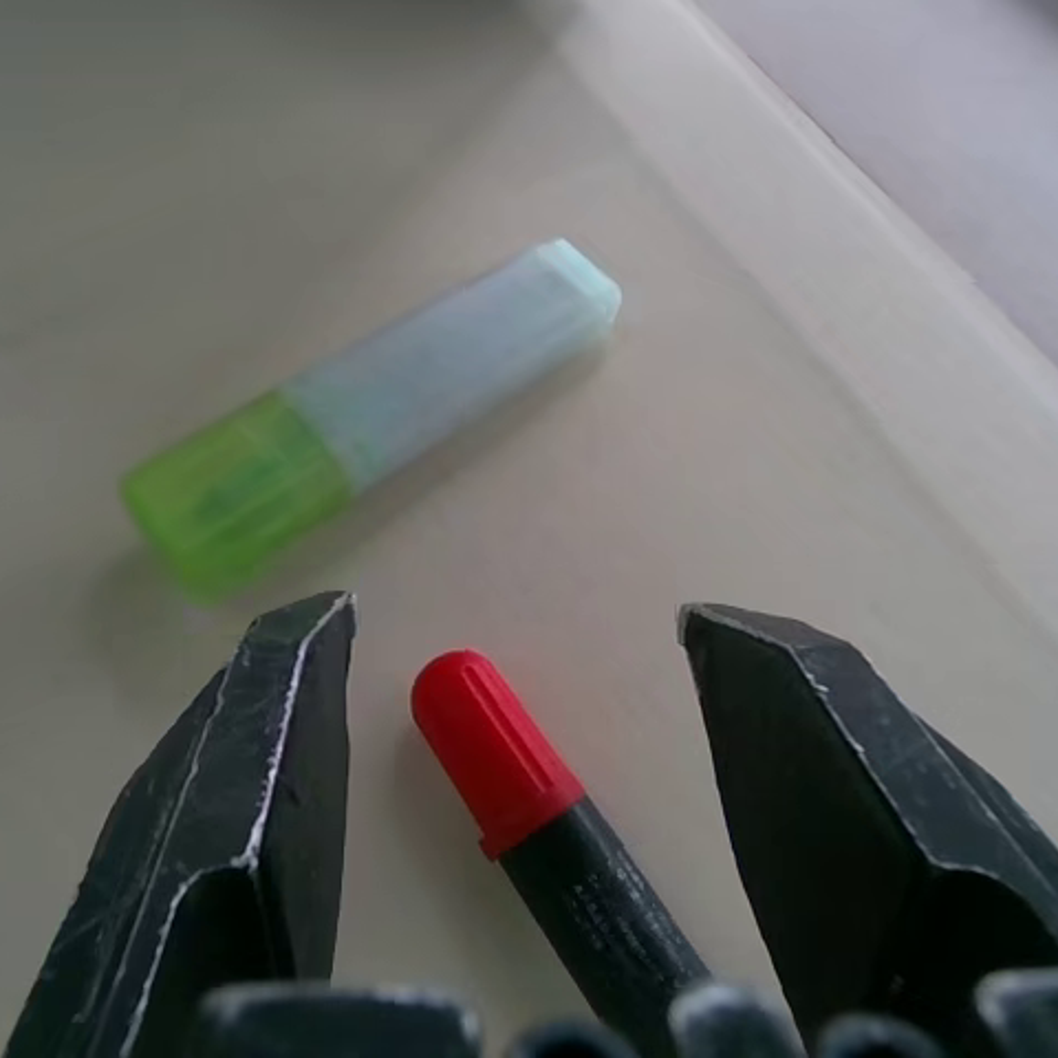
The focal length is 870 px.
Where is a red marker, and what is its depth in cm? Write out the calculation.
Pixel: (523, 794)
Edges: (513, 883), (604, 820)
Size in the image = √((604 - 513)² + (883 - 820)²) = 111 px
Actual size ≈ 1.6 cm
Distance from the camera = focal length · actual size / size in the image = 870 · 1.6 / 111 = 12.5 cm
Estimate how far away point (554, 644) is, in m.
0.148
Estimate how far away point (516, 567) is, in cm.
15.5
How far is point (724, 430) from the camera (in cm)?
17.3
